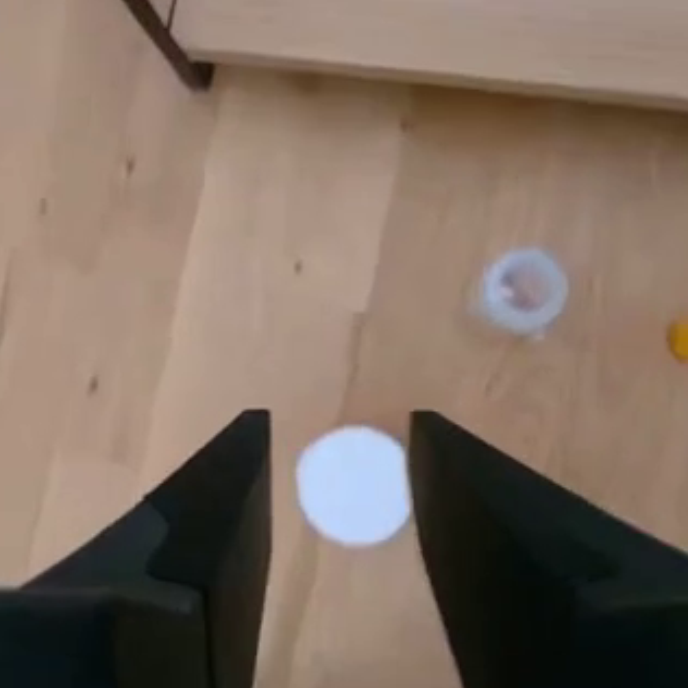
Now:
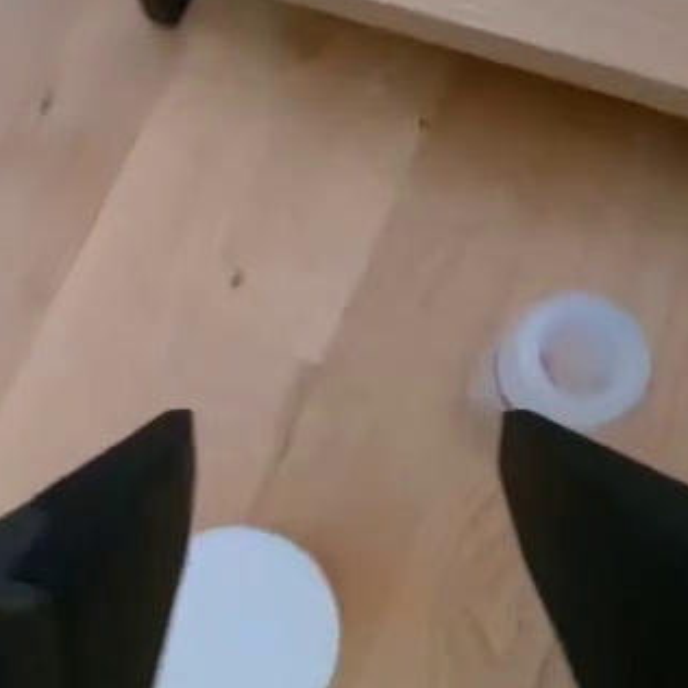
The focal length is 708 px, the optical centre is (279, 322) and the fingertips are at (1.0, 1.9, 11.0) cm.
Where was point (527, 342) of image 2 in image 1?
[493, 282]
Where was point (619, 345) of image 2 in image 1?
[549, 275]
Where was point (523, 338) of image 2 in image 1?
[490, 279]
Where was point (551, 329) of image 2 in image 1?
[507, 272]
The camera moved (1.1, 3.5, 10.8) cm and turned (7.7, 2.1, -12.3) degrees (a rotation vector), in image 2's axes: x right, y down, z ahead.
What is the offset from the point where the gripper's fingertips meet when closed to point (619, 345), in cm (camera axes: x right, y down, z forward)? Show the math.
Same point in image 1: (549, 275)
Lens distortion: small
Corrected for the turn = (549, 275) rotated by (-7.7, -2.1, 12.3) degrees = (515, 425)
Shift in x = 515 - 619 = -104 px
Pixels from centre = 515 - 279 = 236 px
Depth = (focal length · move right - pixels from centre · move ahead) / shift = (708 · 1.1 - 236 · 10.8) / (-104) = (778.8 - 2548.8) / (-104) = -1770 / (-104) = 17.0 cm
Right of the camera = (x - centre x) · depth / focal length = (619 - 279) · 17.0 / 708 = 8.2 cm
Down from the camera = (y - centre y) · depth / focal length = (345 - 322) · 17.0 / 708 = 0.6 cm
From the fingertips = (right, down, depth) - fingertips = (8.2, 0.6, 17.0) - (1.0, 1.9, 11.0) = (7.2, -1.3, 6.0) cm
Between the fingers? no
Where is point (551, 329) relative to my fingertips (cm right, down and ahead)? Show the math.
Same point in image 1: (507, 272)
Lens distortion: small
Corrected for the turn = (507, 272) rotated by (-7.7, -2.1, 12.3) degrees = (475, 413)
Shift in y = 413 - 329 = 84 px
Pixels from centre = 413 - 322 = 91 px
Depth = (focal length · move down - pixels from centre · move ahead) / shift = (708 · 3.5 - 91 · 10.8) / 84 = (2478 - 982.8) / 84 = 1495.2 / 84 = 17.8 cm
Right of the camera = (x - centre x) · depth / focal length = (551 - 279) · 17.8 / 708 = 6.8 cm
Down from the camera = (y - centre y) · depth / focal length = (329 - 322) · 17.8 / 708 = 0.2 cm
From the fingertips = (right, down, depth) - fingertips = (6.8, 0.2, 17.8) - (1.0, 1.9, 11.0) = (5.8, -1.7, 6.8) cm
Between the fingers? no
